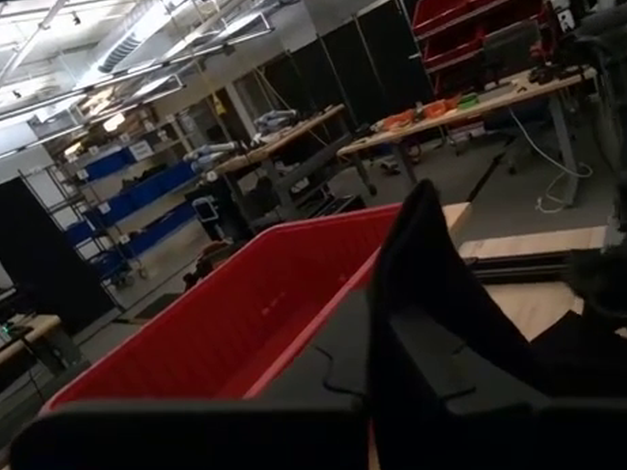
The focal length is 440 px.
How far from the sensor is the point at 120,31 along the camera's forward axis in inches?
205.05

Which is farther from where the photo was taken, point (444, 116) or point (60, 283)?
point (60, 283)

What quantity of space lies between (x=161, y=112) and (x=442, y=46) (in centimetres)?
351.4

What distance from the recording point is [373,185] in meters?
4.430

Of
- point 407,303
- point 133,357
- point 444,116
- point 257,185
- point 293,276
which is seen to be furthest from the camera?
point 257,185

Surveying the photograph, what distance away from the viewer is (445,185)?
12.835 feet

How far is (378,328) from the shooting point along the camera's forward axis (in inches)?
3.57

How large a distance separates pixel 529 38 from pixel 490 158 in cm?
115.5

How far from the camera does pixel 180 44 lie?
5446 millimetres

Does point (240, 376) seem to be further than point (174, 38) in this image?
No

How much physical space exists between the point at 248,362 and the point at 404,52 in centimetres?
409.5

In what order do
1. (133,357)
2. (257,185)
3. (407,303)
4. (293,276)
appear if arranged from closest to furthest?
(407,303), (133,357), (293,276), (257,185)

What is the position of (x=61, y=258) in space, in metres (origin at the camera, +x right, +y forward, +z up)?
(-2.577, 4.658, -0.245)

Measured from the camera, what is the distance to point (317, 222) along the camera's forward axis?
3.002 ft

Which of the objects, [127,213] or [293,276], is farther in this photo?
[127,213]

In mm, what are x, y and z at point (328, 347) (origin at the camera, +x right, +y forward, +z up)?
(3, 74, -19)

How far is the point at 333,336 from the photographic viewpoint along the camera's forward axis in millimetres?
78

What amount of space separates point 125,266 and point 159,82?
7.543 feet

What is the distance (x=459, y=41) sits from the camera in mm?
3786

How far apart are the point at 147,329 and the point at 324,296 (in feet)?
1.198

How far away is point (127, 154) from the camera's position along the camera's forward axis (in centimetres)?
554.4

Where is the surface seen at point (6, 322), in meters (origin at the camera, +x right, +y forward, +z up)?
(-1.624, 2.411, -0.465)

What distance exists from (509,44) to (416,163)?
180.3 centimetres
